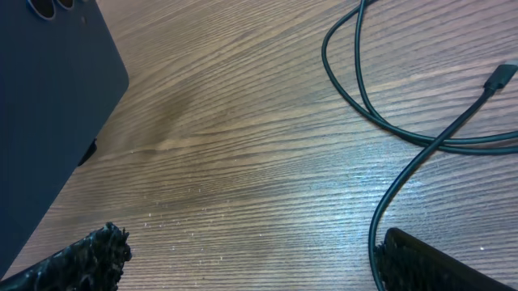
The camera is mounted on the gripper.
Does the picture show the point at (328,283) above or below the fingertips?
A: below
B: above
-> A
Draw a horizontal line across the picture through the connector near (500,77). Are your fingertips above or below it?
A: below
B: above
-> A
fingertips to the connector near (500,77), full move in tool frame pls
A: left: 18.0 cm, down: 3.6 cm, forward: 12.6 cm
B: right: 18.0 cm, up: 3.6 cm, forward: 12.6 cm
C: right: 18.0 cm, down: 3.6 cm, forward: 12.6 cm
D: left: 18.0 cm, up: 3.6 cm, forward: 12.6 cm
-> B
